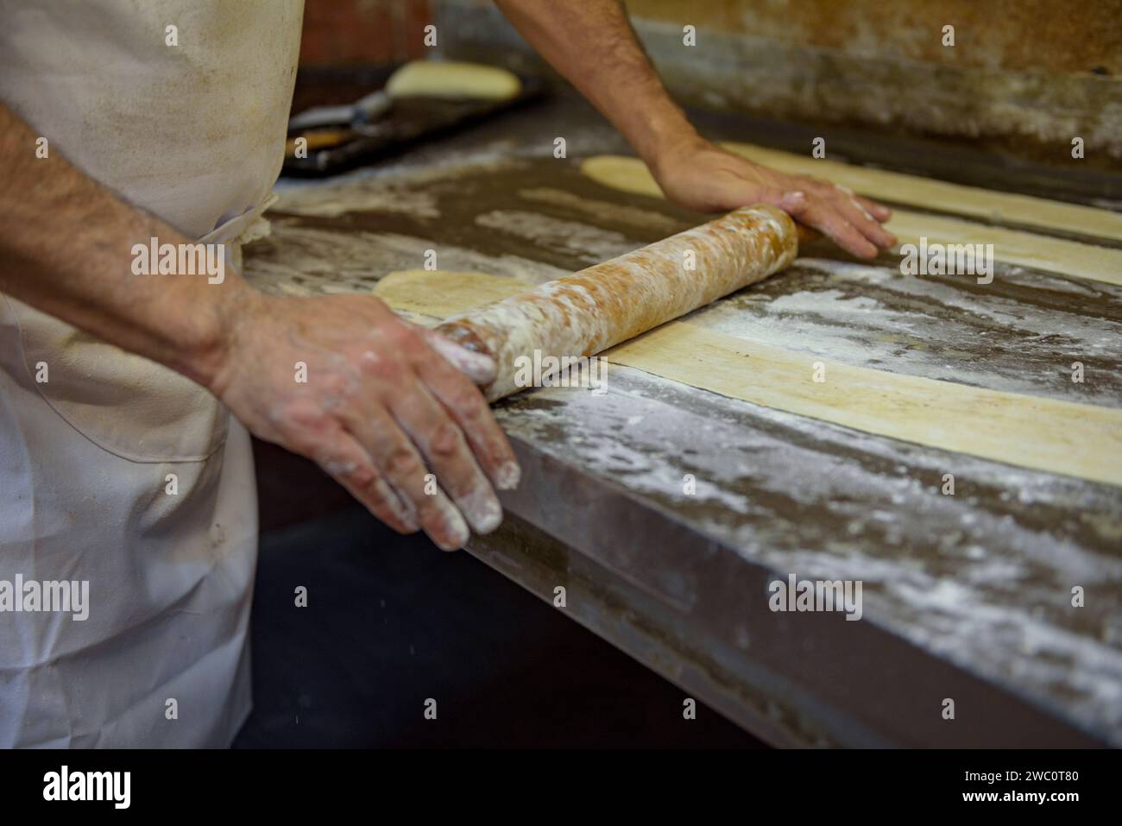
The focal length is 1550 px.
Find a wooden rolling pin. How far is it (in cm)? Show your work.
Location: (628, 292)
Edge pixels: (470, 349), (797, 231)
Span in the image = √((797 - 470)² + (349 - 231)²) = 348 px
True span ≈ 24.0 cm
Distance from the camera = focal length × true span / span in the image = 1550 × 24.0 / 348 = 106.9 cm
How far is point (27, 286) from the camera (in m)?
0.91
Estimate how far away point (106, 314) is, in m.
0.91
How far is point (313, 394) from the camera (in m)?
0.89
